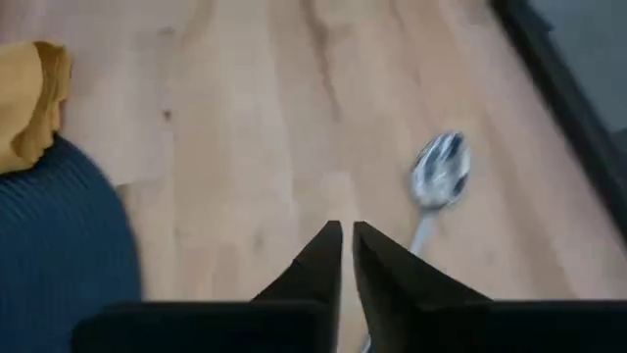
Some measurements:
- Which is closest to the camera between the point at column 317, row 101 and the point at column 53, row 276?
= point at column 53, row 276
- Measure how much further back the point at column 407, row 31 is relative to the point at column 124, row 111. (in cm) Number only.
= 4
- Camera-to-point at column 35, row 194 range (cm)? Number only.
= 23
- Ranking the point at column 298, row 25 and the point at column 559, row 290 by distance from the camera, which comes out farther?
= point at column 298, row 25
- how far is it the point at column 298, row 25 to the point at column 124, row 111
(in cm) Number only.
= 17
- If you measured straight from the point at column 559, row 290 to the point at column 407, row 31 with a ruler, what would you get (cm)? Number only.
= 25
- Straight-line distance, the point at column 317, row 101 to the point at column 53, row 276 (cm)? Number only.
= 22
